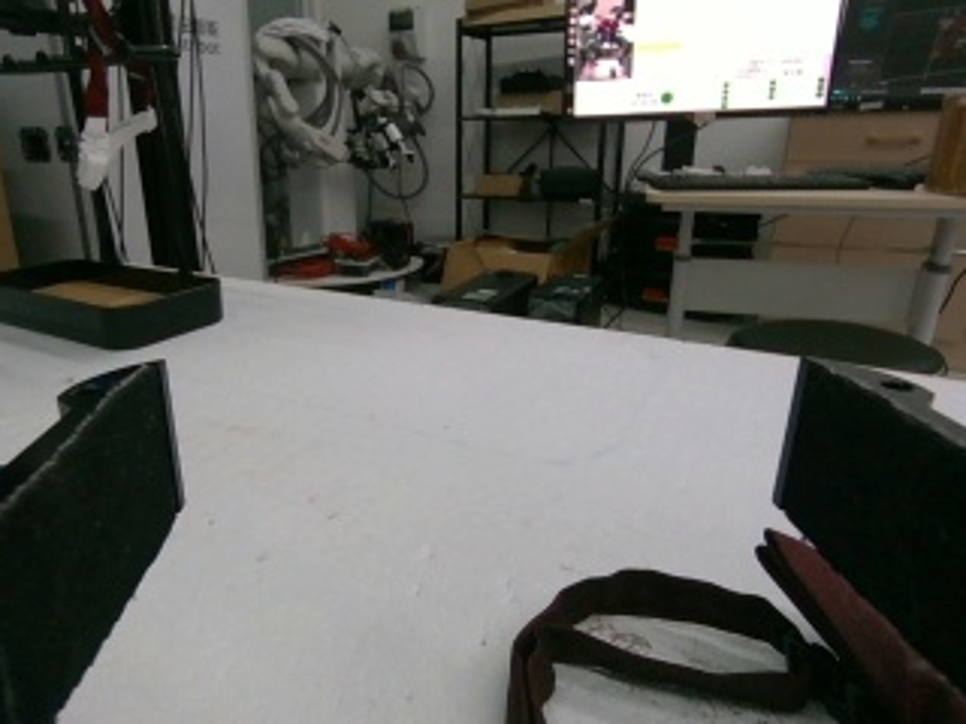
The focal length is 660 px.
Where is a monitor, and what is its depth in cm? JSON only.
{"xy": [701, 52], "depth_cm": 153.6}
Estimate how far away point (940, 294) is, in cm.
155.0
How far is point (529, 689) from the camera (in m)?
0.151
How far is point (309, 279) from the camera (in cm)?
296.3
